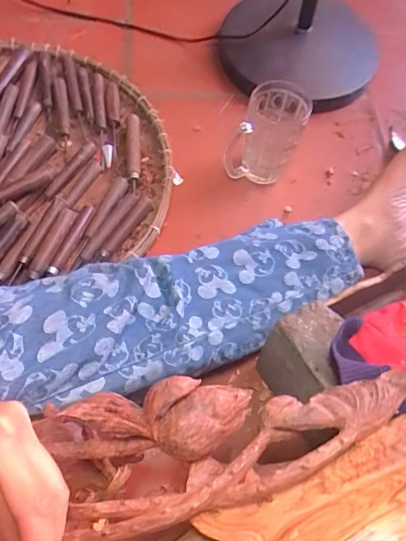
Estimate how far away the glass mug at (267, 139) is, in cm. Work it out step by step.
Edges: (284, 81), (237, 179)
Real size ≈ 15.4 cm
Apparent size = √((284 − 237)² + (179 − 81)²) = 109 px
Focal length ≈ 440 px
Depth = focal length × real size ÷ apparent size = 440 × 15.4 ÷ 109 = 62.2 cm
